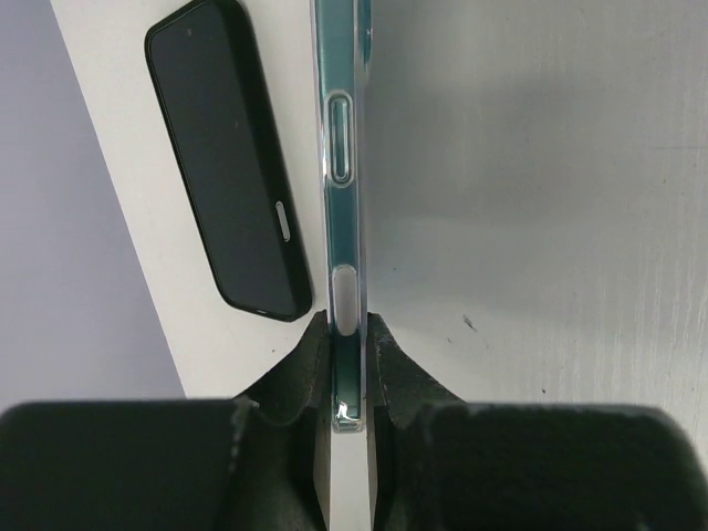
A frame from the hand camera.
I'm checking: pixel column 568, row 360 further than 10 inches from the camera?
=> no
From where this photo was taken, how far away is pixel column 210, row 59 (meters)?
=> 0.181 meters from the camera.
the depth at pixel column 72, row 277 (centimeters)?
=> About 38.3 centimeters from the camera.
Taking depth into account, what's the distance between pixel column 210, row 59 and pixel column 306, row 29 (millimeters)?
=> Estimated: 50 millimeters.
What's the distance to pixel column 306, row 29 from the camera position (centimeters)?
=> The depth is 15.6 centimeters.
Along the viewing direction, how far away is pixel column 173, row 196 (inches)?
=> Maybe 10.8 inches.
